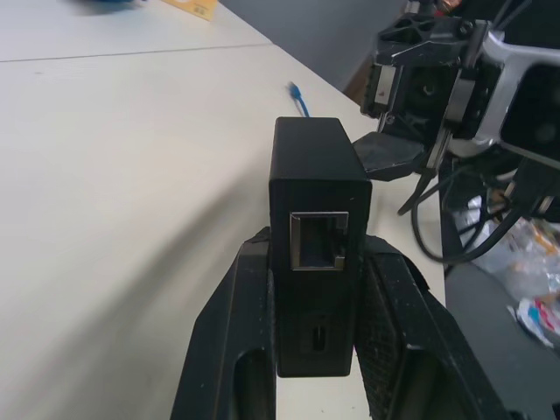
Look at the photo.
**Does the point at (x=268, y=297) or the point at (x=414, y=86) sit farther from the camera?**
the point at (x=414, y=86)

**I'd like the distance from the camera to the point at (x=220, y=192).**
10.1 in

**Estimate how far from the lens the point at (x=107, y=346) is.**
5.7 in

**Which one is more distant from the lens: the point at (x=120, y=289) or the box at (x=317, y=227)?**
the point at (x=120, y=289)

